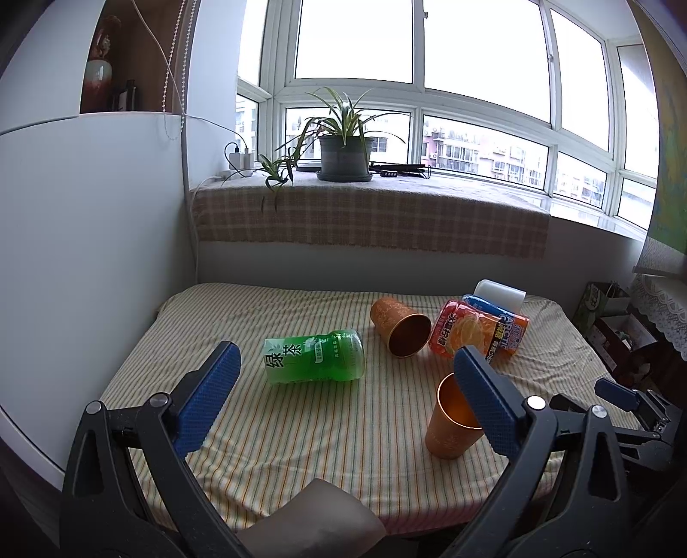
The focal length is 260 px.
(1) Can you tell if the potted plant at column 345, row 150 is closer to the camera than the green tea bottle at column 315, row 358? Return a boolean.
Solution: False
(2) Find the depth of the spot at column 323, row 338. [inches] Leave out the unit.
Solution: 12.3
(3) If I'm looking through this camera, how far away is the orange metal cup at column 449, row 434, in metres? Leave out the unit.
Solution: 0.193
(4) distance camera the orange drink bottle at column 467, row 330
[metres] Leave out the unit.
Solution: 0.316
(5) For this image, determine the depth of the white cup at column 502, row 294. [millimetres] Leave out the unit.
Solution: 404
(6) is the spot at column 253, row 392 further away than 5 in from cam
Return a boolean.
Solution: True
